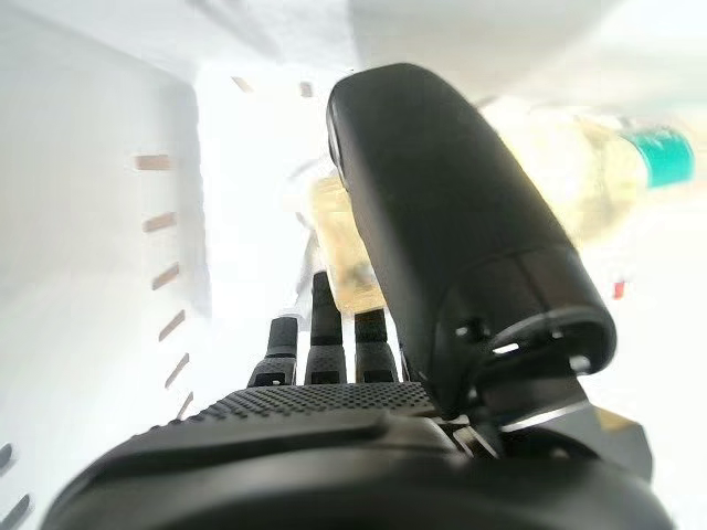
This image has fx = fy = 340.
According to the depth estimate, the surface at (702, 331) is 20.3 centimetres from the camera.
